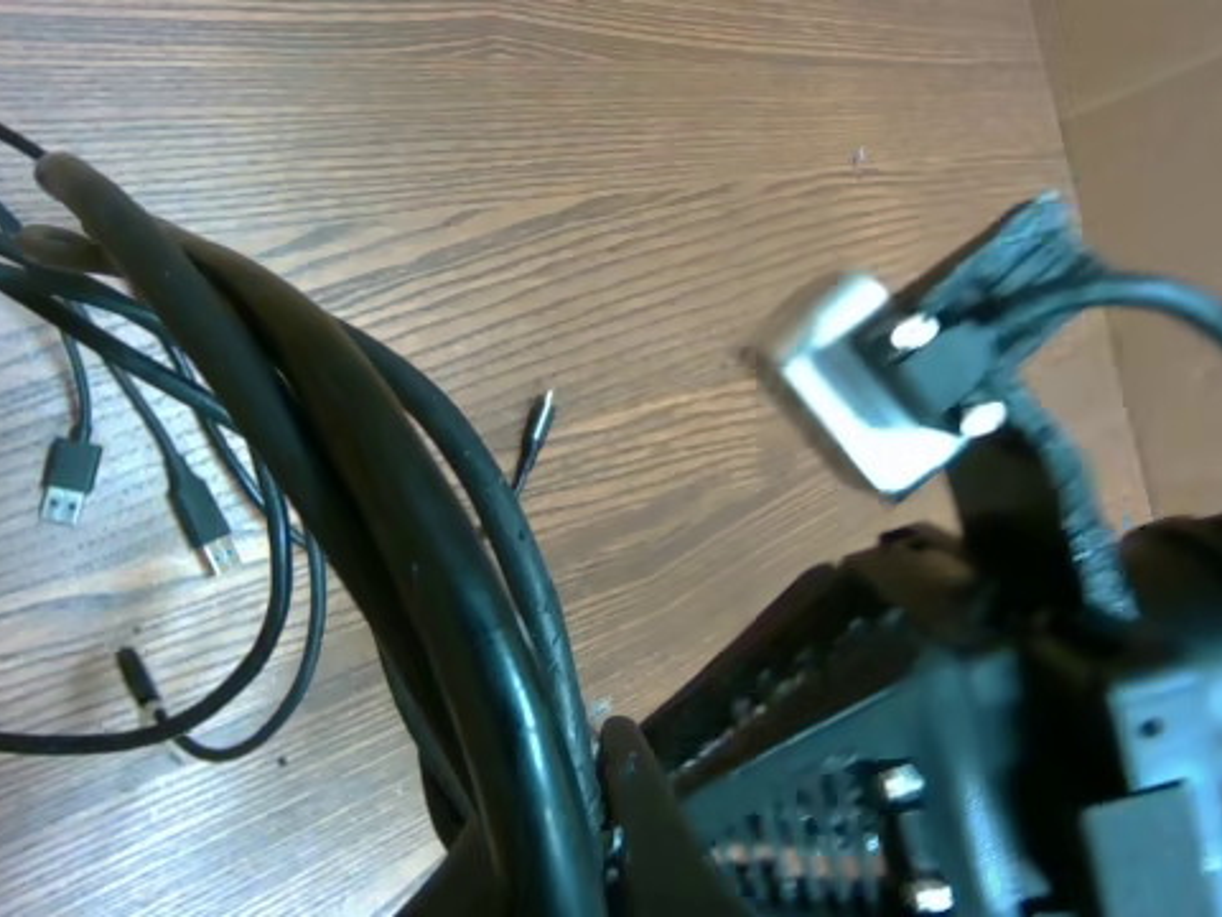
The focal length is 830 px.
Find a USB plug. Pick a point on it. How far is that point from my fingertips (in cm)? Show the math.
Where the fingertips would meet: pixel (587, 752), depth ≈ 9.5 cm
USB plug: pixel (75, 457), depth ≈ 30.6 cm
Ahead = object depth - fingertip depth = 30.6 - 9.5 = 21.1 cm
Right of the fingertips ≈ -19.3 cm
Down from the fingertips ≈ -3.5 cm
Distance = sqrt(ahead^2 + right^2 + down^2) = sqrt(21.1^2 + (-19.3)^2 + (-3.5)^2) = 28.8 cm
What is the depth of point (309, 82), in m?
0.377
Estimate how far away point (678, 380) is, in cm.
48.8
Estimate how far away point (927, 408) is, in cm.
14.4
